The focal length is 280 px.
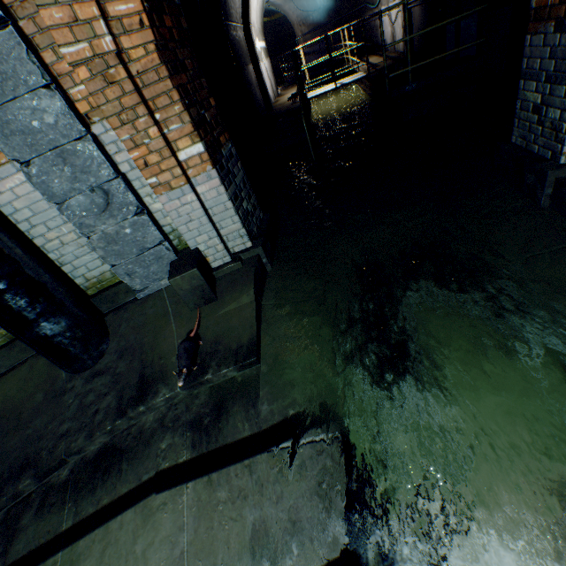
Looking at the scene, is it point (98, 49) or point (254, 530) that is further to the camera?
point (98, 49)

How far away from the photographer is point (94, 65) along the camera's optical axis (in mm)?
2273

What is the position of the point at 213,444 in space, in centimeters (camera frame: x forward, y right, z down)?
(220, -54, 125)

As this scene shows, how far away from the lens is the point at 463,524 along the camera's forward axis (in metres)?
1.68

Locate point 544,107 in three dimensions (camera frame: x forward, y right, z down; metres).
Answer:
(2.75, 2.54, -1.70)

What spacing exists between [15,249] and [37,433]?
1.76 meters

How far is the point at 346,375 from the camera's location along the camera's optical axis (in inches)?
97.5

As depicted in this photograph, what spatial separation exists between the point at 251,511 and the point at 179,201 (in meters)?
2.75

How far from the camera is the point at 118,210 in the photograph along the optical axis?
9.25 ft

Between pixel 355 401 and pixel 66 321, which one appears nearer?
pixel 355 401

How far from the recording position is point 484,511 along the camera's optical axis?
1683 millimetres

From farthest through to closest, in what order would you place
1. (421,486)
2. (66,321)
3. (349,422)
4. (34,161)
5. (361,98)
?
(361,98)
(66,321)
(34,161)
(349,422)
(421,486)

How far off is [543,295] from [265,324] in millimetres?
2413

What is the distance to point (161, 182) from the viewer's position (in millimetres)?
2854

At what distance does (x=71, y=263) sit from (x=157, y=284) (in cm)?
91

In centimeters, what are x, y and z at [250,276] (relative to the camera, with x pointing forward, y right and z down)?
(325, -37, -8)

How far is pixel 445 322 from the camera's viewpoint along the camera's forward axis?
253cm

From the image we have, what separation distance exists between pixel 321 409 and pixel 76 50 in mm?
3352

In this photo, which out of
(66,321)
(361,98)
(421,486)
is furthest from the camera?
(361,98)

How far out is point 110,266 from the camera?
328cm

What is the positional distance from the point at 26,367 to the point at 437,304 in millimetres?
4416

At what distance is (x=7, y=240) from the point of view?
249 centimetres

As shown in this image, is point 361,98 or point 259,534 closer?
point 259,534
